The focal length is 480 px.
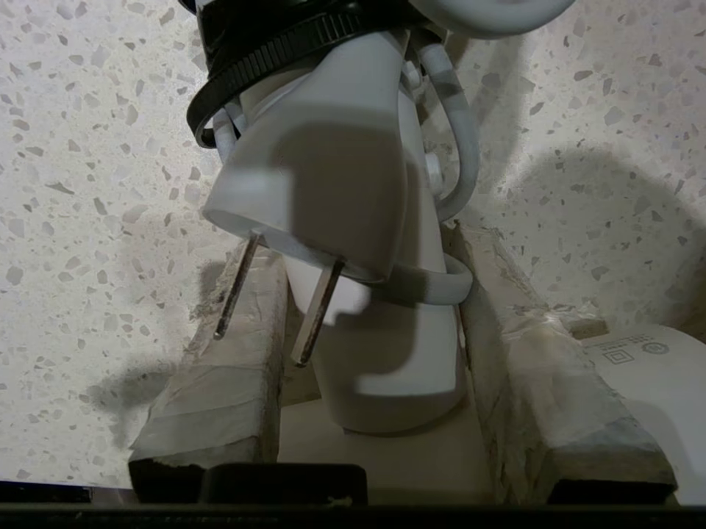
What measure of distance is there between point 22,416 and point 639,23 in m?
0.204

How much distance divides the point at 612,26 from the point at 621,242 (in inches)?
2.31

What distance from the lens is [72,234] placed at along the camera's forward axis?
0.123 metres

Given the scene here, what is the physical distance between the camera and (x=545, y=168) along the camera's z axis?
13.3cm

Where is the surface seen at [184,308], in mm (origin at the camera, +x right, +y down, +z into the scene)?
(-48, 12, 132)

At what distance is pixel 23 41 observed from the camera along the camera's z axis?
10.8 centimetres

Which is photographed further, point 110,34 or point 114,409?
point 114,409

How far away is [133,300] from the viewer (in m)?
0.130

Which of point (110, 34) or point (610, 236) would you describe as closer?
point (110, 34)

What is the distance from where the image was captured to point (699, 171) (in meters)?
0.138

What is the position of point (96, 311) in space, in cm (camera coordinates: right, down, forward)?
(-7.2, 1.3, 12.9)

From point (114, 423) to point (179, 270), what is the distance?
0.180ft

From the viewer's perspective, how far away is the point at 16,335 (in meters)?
0.130

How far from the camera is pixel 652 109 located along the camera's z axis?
5.17 inches

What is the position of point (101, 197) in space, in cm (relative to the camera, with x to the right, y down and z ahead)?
(-6.6, -1.8, 12.0)

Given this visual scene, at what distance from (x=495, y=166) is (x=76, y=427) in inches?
5.71

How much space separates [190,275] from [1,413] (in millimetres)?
74

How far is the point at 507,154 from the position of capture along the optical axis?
0.131 meters

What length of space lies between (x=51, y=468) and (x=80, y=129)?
105 millimetres

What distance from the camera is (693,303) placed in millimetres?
151
